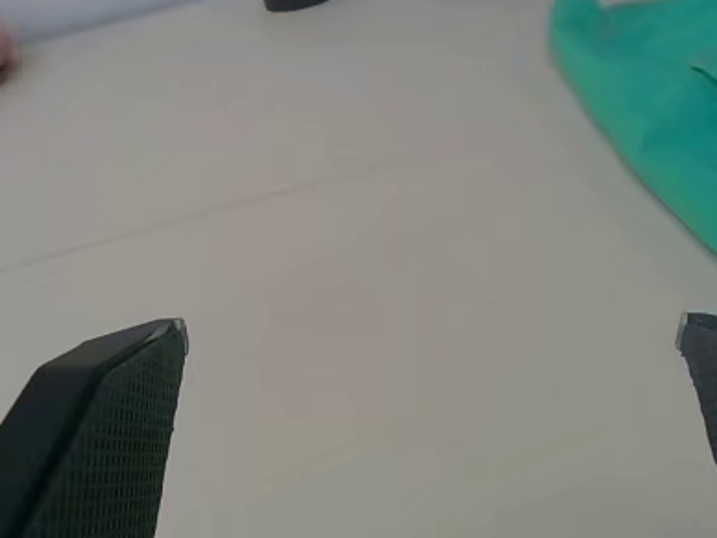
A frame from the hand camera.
Operator: what is distance of the spot at pixel 98,405 to the camera
Measure in inches. Roughly is fine. Tell me briefly.
Robot: 3 inches.
Operator: Could you tell me how far apart the spot at pixel 658,71 and the spot at pixel 21,257 really are, in inches? Roughly is fine. Tell me briefly.
Robot: Estimated: 11 inches.
Operator: Check whether the distance from the camera to the spot at pixel 74,265 exceeds 30 inches.
Robot: no
Operator: Are the camera and the spot at pixel 21,257 separated by more than 20 inches?
Robot: no
